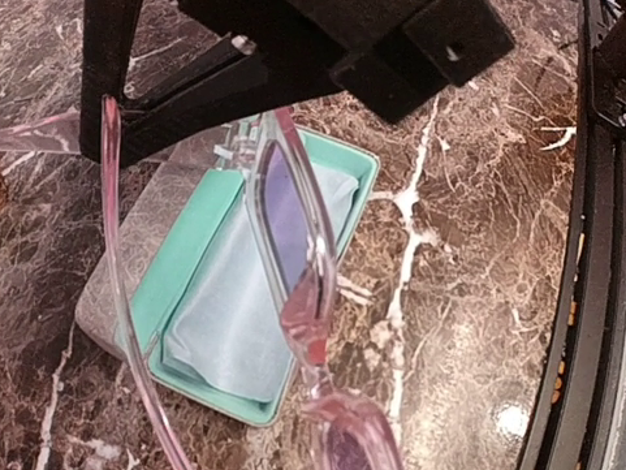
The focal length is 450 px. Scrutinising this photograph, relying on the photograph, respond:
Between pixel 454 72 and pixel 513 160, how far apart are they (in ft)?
0.84

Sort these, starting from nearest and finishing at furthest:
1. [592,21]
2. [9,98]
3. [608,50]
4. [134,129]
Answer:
[134,129] < [9,98] < [608,50] < [592,21]

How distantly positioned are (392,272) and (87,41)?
0.19 metres

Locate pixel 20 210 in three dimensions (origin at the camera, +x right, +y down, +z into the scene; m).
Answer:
(-0.176, -0.017, 0.230)

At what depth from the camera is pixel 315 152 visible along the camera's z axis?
0.26m

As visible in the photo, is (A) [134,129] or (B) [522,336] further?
(B) [522,336]

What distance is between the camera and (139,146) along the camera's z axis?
118 mm

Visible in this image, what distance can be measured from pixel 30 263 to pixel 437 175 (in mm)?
250

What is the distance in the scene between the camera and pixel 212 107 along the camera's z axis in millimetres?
107

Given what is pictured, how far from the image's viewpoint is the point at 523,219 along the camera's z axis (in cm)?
26.8

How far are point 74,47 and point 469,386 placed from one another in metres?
0.36

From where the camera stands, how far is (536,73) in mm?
348

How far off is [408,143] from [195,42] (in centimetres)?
17.4

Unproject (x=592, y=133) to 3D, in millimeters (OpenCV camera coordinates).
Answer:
(237, -90, 324)

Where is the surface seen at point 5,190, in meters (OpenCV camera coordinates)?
(-0.189, -0.030, 0.230)

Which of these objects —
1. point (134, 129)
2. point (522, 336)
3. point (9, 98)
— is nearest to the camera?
point (134, 129)

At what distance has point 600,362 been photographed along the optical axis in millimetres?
228

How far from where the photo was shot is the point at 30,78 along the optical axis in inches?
10.99

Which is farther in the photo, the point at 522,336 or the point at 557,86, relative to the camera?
the point at 557,86

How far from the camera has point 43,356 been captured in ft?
0.64

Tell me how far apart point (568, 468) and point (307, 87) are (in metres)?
0.24

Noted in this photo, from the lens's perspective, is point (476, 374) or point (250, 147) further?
point (476, 374)

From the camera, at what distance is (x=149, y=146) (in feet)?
0.39
